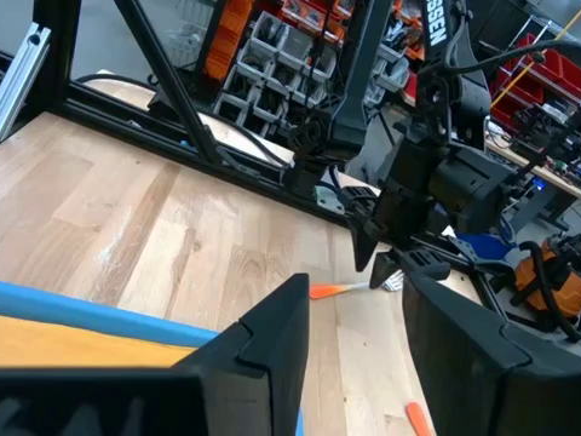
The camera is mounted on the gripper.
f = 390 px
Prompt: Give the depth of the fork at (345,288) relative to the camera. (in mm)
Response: 520 millimetres, roughly.

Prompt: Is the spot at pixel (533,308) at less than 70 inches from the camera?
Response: no

